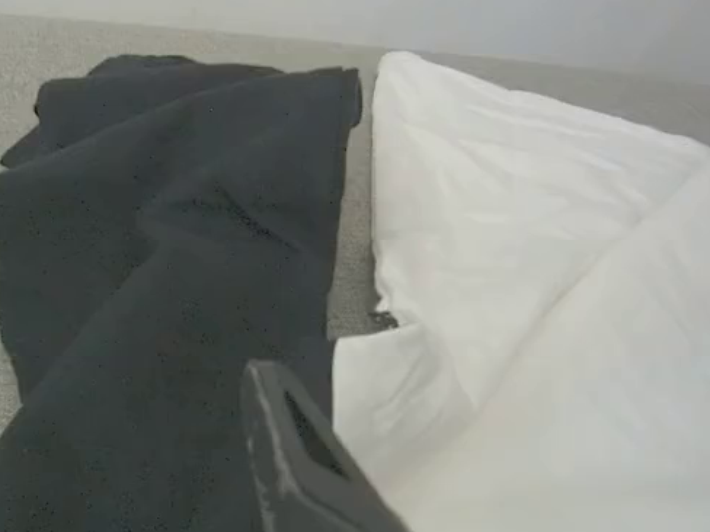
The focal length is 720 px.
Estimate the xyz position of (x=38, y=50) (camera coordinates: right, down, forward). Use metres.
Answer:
(-0.143, -0.102, 0.312)

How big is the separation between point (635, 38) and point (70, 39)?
492mm

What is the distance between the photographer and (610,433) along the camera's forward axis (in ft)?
0.735

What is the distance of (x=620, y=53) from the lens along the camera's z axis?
2.220 ft

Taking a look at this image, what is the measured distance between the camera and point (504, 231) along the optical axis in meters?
0.276

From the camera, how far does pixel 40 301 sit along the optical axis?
18.3cm

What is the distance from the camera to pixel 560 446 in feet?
0.710

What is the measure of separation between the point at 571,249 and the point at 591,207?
0.098ft

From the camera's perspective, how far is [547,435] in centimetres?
21.8

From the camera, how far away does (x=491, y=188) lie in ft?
0.968

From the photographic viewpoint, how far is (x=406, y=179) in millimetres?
296

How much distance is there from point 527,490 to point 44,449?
0.125 m

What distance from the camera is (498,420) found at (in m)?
0.217

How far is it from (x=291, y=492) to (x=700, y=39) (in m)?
0.702

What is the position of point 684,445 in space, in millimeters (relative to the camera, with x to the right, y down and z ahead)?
(87, 50, 230)

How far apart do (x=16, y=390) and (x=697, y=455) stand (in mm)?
186

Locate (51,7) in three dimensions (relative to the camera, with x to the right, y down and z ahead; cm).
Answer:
(-21.6, -19.1, 49.3)
